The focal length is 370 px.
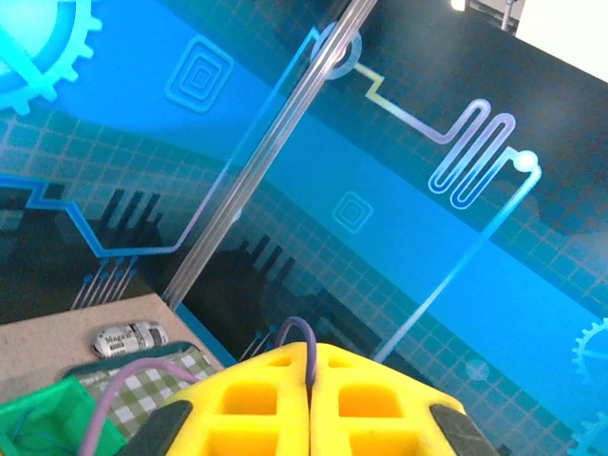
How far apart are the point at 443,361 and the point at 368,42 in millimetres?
697

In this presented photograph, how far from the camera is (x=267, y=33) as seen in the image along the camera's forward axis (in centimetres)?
67.5

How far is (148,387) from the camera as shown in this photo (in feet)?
2.28

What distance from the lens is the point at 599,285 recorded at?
0.65 meters

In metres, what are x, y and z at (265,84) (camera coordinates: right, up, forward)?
(-0.079, 0.295, 0.759)

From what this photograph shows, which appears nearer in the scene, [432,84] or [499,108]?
[499,108]

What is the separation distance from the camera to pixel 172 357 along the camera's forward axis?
78.8 centimetres

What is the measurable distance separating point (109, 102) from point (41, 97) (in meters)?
0.09

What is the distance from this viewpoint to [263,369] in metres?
0.07

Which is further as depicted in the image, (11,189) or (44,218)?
(44,218)

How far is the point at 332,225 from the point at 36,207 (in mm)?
551

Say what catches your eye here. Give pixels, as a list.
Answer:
- thin purple wire [310, 350]

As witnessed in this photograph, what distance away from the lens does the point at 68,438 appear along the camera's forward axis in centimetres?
53.8

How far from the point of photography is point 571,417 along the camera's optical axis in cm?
66.6

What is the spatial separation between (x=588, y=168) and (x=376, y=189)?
0.38 meters

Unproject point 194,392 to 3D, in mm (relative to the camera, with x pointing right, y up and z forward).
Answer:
(-20, -30, 67)

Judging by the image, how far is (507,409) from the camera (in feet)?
2.32

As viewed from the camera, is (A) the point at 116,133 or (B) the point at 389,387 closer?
(B) the point at 389,387
